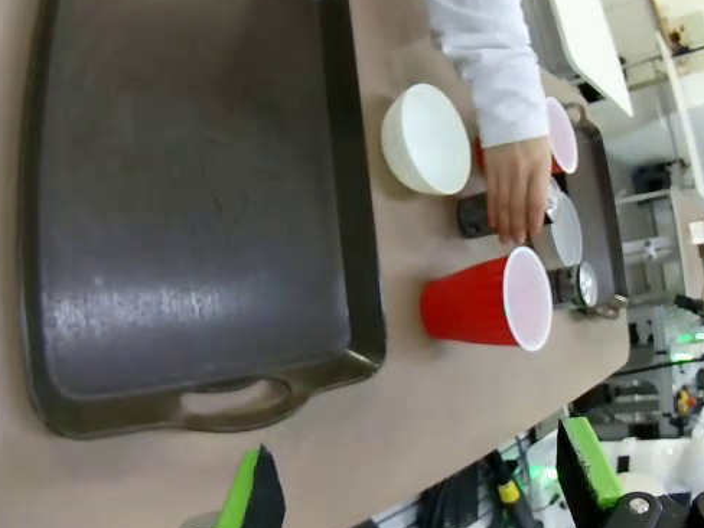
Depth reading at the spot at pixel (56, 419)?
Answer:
0.246 m.
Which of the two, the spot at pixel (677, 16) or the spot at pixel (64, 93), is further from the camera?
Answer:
The spot at pixel (677, 16).
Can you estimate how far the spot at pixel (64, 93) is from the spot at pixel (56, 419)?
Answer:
0.194 m.
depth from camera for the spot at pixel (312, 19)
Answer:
0.457 m.
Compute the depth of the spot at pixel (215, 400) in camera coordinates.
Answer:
0.338 m.
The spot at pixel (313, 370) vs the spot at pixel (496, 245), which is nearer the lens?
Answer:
The spot at pixel (313, 370).
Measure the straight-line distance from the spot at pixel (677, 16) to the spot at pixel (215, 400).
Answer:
5.316 m.
